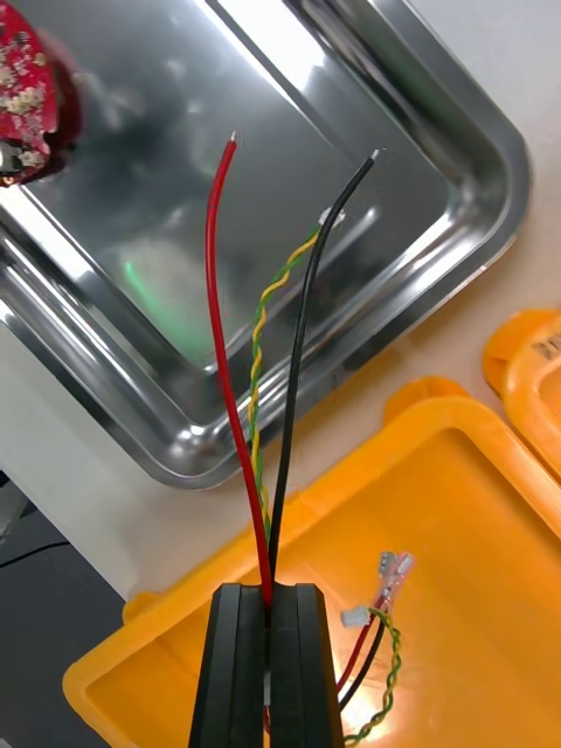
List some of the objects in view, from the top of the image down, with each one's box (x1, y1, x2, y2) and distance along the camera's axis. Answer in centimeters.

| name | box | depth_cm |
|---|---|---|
| silver metal tray | [0, 0, 531, 489] | 28.1 |
| orange plastic tray | [484, 310, 561, 480] | 18.5 |
| orange plastic tray | [64, 396, 561, 748] | 27.1 |

